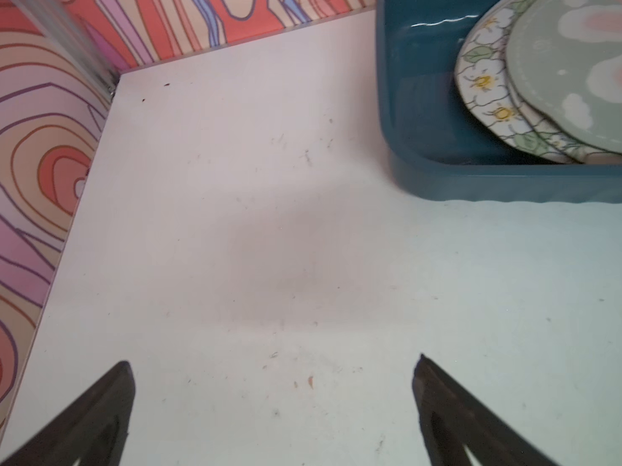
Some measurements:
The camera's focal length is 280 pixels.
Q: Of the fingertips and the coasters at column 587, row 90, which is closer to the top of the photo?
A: the coasters at column 587, row 90
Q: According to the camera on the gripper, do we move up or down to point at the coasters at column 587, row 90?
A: up
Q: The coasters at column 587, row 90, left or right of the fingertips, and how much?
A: right by 24.8 centimeters
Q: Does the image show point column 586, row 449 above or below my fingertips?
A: below
